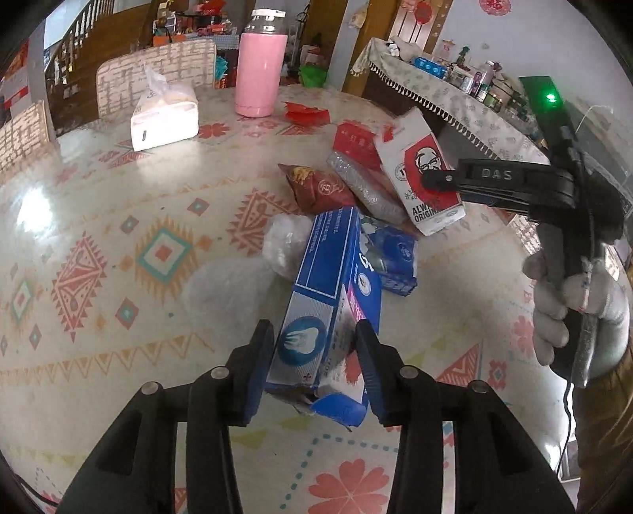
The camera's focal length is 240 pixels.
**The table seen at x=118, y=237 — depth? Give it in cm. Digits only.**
16.4

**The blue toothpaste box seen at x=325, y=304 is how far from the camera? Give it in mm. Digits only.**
116

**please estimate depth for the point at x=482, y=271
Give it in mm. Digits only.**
233

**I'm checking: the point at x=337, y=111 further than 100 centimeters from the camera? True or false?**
False

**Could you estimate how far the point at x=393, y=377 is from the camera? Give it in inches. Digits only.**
3.0

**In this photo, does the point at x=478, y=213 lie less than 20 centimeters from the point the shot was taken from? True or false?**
False

